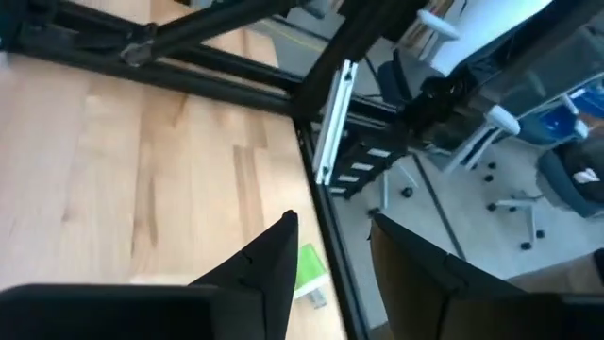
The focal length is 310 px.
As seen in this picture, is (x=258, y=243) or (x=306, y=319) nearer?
(x=258, y=243)

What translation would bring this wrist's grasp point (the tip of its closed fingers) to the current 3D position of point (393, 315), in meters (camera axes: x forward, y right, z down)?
(-0.026, 0.014, 0.020)

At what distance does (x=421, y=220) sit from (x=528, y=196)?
1.56 m

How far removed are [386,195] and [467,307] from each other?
67.37 inches

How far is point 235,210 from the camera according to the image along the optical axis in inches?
12.01

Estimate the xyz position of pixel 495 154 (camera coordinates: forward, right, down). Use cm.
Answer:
(323.6, 204.0, -20.1)

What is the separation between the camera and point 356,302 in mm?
317

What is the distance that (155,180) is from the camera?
0.28 metres

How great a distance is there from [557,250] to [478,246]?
1.20 m

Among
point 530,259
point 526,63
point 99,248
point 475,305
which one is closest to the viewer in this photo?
point 475,305

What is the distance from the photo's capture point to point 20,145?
0.776 feet

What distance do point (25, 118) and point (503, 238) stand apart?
279.2 cm

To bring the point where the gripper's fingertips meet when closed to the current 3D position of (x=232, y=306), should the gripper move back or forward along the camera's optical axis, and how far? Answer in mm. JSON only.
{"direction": "back", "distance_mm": 68}

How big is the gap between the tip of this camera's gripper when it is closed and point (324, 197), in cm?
26.8

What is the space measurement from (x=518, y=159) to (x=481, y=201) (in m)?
1.43

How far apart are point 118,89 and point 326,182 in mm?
251

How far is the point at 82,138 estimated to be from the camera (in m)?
0.27

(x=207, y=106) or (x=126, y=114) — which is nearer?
(x=126, y=114)

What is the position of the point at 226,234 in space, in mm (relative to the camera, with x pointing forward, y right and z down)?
(286, -73, 57)

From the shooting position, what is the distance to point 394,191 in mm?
1949

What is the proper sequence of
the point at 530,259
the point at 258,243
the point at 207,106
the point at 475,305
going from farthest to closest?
1. the point at 530,259
2. the point at 207,106
3. the point at 258,243
4. the point at 475,305

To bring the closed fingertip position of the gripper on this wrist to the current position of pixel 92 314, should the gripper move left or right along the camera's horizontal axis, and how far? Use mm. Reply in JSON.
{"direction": "left", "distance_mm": 35}

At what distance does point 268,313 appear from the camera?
0.06 metres

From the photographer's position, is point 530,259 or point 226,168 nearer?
point 226,168

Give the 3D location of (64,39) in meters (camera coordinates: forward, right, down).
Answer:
(0.283, -0.225, -0.125)

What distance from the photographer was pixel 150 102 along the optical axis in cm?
32.2

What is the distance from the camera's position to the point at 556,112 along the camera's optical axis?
2.79 m
